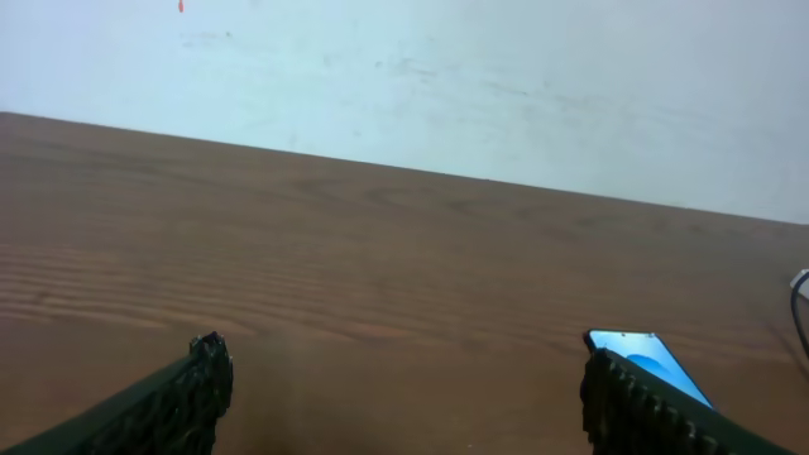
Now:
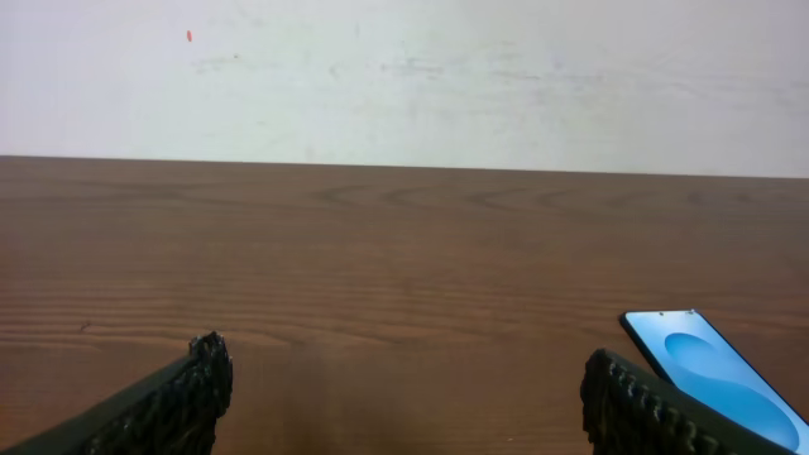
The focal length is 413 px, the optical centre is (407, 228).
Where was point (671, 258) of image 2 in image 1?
[636, 282]
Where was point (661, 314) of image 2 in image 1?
[623, 334]
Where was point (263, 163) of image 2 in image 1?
[244, 146]
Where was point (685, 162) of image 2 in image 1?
[656, 191]
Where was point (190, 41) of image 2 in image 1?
[181, 12]
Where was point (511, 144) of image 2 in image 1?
[494, 156]
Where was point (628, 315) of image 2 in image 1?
[592, 333]
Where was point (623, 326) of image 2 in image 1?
[587, 343]
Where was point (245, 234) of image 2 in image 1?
[220, 217]
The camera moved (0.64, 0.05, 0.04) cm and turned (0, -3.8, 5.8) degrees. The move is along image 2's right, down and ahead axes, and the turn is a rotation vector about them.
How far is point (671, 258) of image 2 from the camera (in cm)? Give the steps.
Same point in image 1: (636, 282)
Lens distortion: small
Without the rotation = (636, 282) rotated by (0, 3.8, -5.8) degrees = (678, 258)
Parallax in x = 678 - 671 = 7 px, too small to triangulate
Depth by eye ≈ 45.8 cm
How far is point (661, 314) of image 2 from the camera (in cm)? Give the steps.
Same point in image 1: (623, 334)
Lens distortion: small
Without the rotation = (623, 334) rotated by (0, 3.8, -5.8) degrees = (669, 313)
Parallax in x = 669 - 661 = 8 px, too small to triangulate
Depth by eye ≈ 36.1 cm
